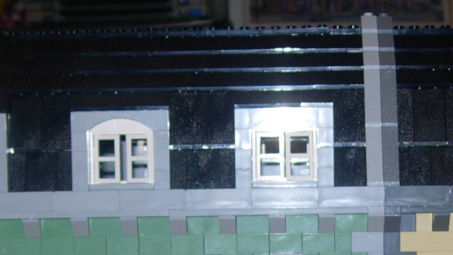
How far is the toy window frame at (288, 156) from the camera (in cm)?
71.9
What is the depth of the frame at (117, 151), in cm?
71.7
